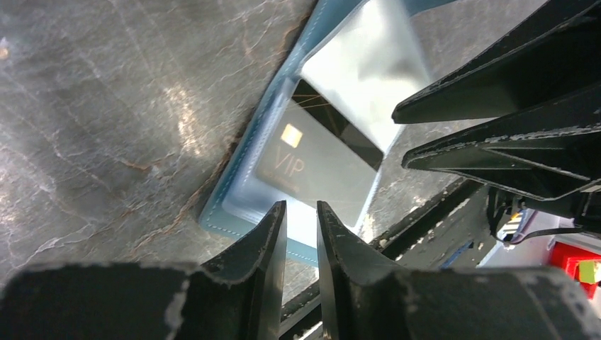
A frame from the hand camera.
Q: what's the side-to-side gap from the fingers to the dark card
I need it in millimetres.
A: Close to 10 mm right.
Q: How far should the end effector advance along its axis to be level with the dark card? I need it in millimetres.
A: Close to 30 mm.
